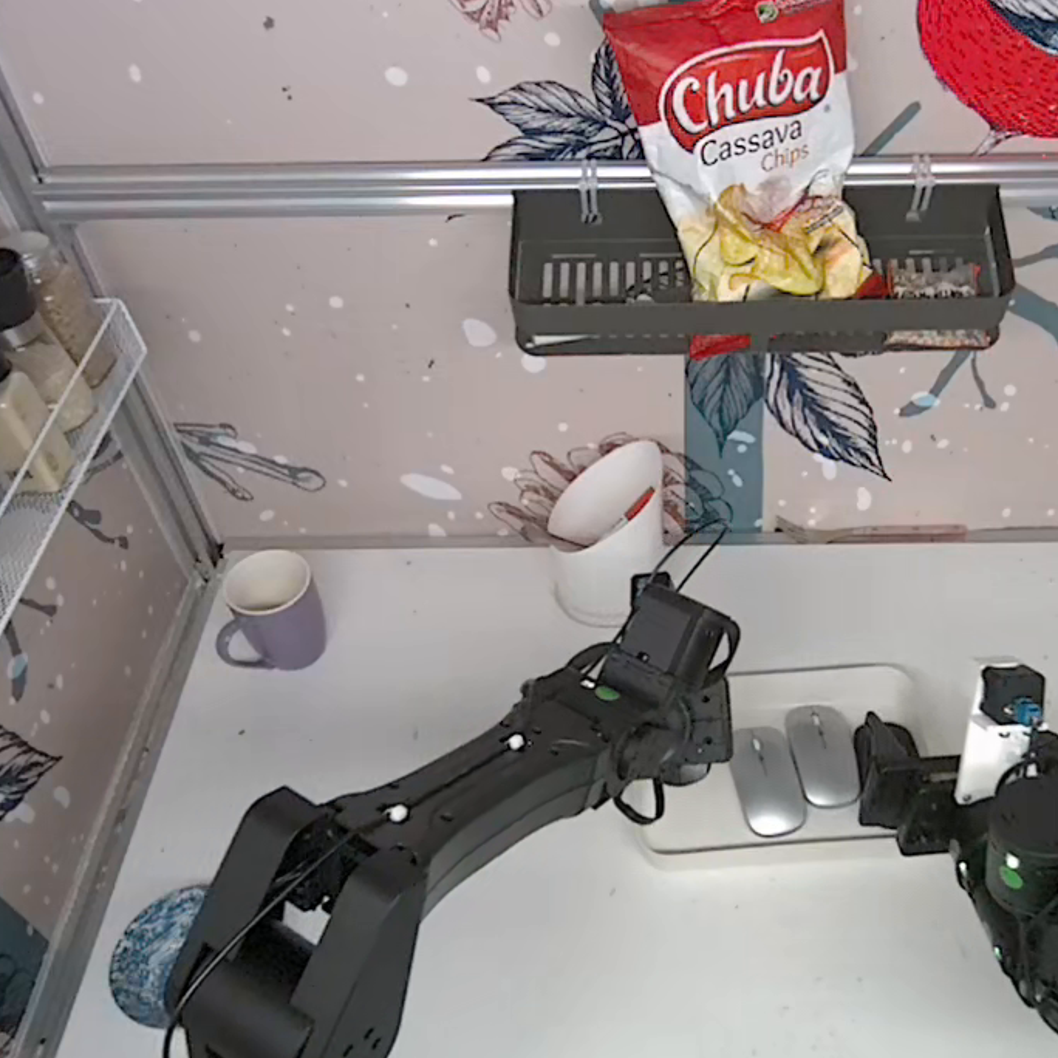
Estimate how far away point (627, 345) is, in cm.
92.0
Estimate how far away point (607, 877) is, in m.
0.975
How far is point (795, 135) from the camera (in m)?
0.840
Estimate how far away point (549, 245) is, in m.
0.954
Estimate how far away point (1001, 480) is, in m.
1.234
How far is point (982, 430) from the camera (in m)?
1.201
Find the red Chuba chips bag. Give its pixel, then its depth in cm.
(741, 109), 80.9 cm
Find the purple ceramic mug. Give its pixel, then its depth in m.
(276, 613), 1.036 m
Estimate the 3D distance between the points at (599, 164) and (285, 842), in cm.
66.9
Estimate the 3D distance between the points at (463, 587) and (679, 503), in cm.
25.3
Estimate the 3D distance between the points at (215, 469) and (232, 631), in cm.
24.2
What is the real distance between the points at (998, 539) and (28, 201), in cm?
98.7
